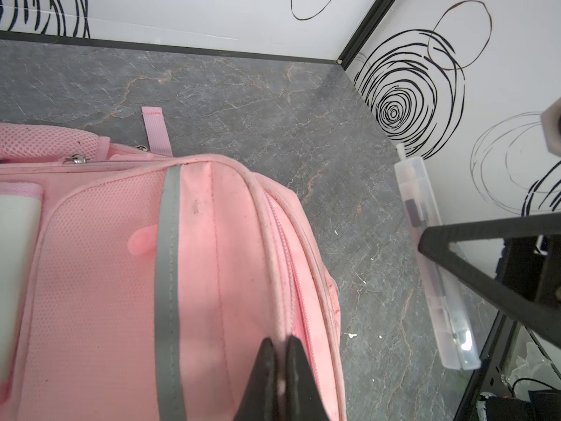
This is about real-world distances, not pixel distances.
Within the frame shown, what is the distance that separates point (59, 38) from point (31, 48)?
4.9 centimetres

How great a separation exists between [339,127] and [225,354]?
529 mm

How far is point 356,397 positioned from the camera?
0.30 metres

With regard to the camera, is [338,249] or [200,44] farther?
[200,44]

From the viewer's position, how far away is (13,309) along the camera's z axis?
5.24 inches

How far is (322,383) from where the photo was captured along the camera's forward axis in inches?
5.32

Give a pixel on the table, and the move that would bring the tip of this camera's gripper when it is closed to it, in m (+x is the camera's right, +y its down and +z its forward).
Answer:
[376, 281], offset (0.165, 0.061, 0.307)

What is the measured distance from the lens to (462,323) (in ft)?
0.47

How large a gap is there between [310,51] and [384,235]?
487mm

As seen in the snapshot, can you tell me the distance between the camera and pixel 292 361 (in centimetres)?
7.7

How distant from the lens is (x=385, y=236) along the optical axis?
460 millimetres

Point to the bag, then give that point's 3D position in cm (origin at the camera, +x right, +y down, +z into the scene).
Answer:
(112, 273), at (-10.0, 3.5, 13.9)

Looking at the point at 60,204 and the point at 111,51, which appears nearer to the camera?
the point at 60,204

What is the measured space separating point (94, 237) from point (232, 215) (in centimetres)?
9.7

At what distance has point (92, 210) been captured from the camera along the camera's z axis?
15.1 centimetres

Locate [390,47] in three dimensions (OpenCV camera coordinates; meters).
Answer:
(0.293, -0.405, 0.630)

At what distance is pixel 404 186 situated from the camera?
166 mm

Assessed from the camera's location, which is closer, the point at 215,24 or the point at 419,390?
the point at 419,390

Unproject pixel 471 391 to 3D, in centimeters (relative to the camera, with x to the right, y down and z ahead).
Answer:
(32.8, 29.0, 39.3)
